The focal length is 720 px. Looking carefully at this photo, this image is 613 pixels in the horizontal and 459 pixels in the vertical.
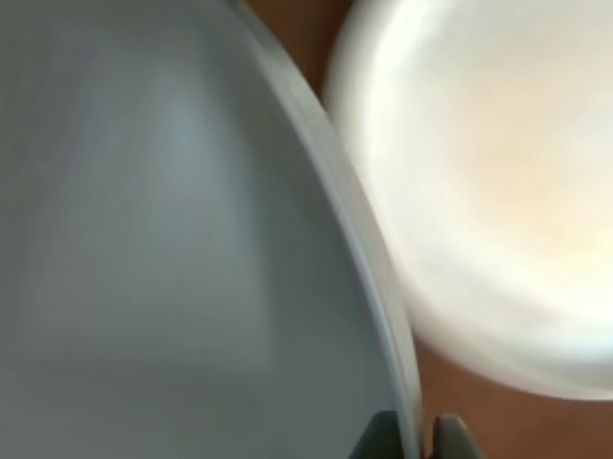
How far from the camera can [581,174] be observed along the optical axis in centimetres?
25.4

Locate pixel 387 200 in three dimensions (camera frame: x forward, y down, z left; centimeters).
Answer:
(27.2, -1.1, -3.2)

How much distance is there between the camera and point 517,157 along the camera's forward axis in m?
0.26

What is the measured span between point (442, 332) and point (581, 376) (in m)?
0.05

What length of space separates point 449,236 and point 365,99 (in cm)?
6.1

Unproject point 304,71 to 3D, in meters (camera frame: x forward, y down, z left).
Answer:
(0.287, -0.064, 0.000)

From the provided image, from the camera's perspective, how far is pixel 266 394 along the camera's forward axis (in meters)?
0.11

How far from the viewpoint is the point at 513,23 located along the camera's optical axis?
259 mm

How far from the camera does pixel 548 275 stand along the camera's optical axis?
0.26 m

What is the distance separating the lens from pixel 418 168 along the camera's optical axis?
0.27 metres

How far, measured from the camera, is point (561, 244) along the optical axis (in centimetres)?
25.6

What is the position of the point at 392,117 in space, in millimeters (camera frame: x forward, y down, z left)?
(271, -43, -34)

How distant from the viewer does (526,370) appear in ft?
0.85

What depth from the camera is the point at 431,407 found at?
27.2 centimetres
